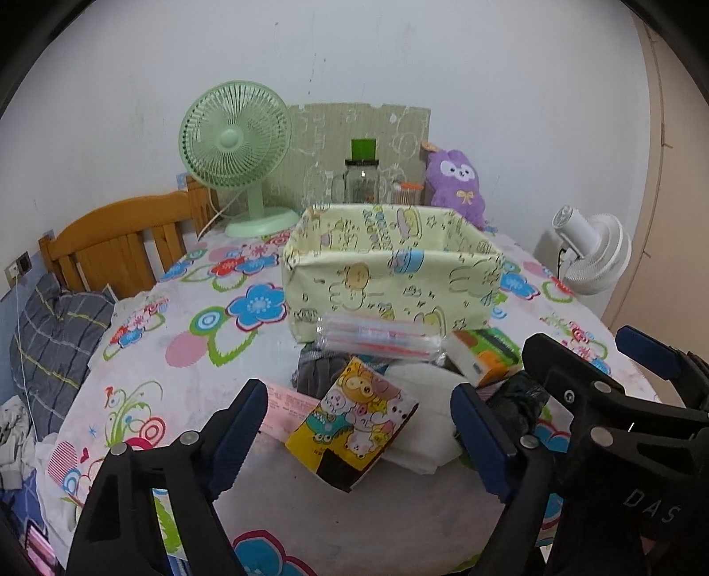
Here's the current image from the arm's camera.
Point to the table.
(191, 390)

